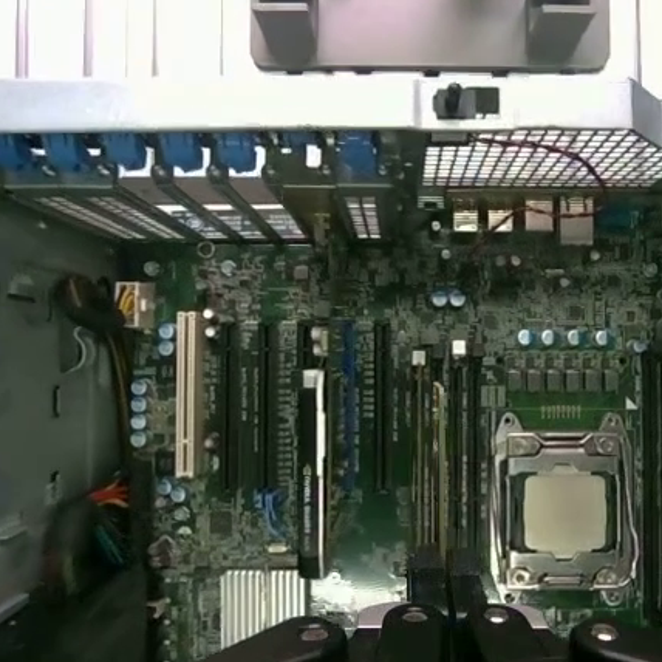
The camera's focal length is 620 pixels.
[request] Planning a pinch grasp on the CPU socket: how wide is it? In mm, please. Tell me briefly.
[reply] Around 74 millimeters across.
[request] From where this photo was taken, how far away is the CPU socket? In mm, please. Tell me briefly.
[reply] Close to 321 millimeters.
